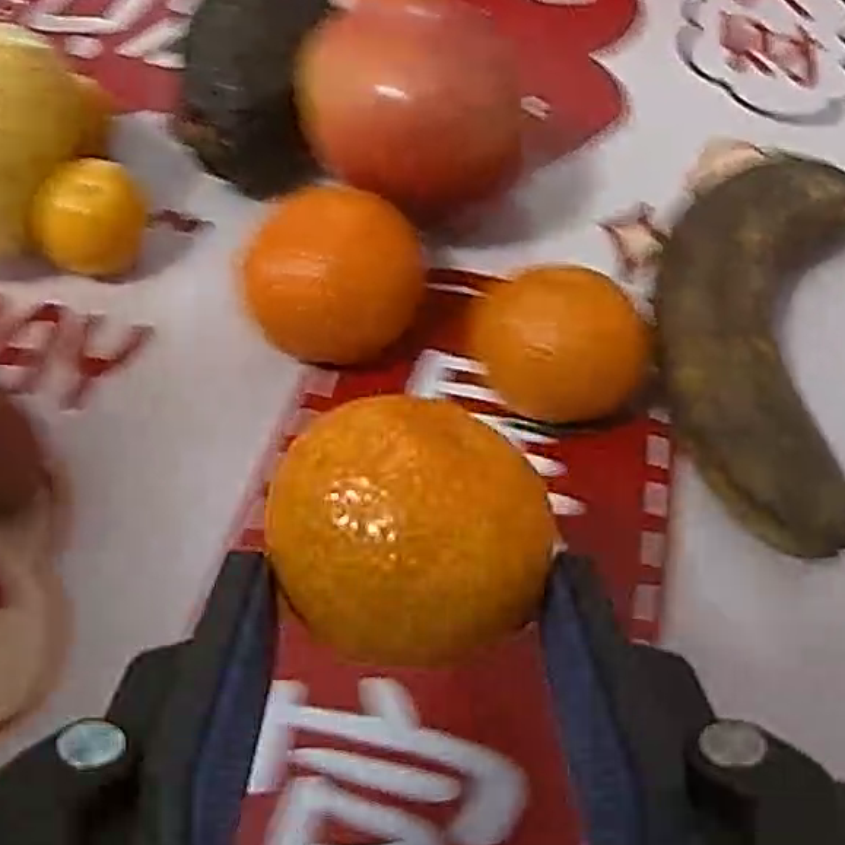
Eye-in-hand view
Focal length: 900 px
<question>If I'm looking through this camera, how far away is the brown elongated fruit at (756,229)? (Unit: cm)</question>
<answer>~21.6 centimeters</answer>
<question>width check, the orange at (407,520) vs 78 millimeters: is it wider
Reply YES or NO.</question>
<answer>NO</answer>
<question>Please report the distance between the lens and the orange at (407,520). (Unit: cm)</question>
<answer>~10.7 centimeters</answer>
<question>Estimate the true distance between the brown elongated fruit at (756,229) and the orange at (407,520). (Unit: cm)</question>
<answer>~15.0 centimeters</answer>
